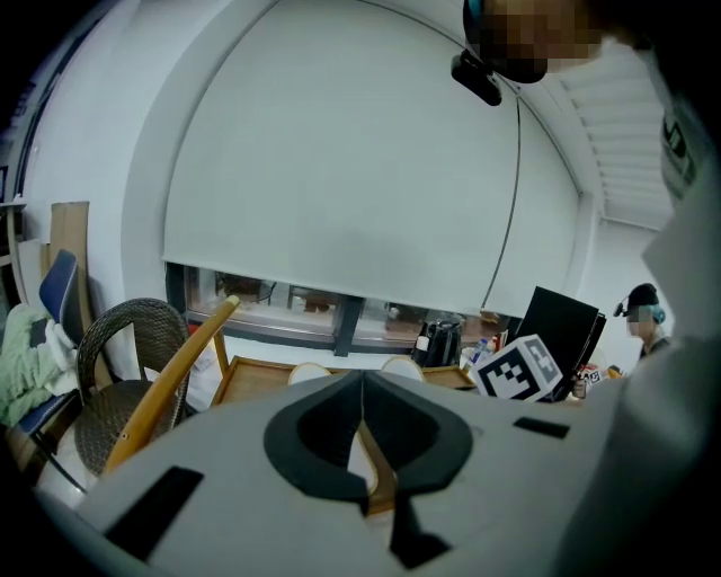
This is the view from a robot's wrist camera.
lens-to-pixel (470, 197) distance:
0.730 m
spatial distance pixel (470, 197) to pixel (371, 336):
0.984 m
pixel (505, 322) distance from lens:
1.430 m
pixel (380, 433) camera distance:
0.085 m
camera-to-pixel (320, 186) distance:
0.575 m
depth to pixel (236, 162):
0.468 m
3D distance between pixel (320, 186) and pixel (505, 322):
2.001 m
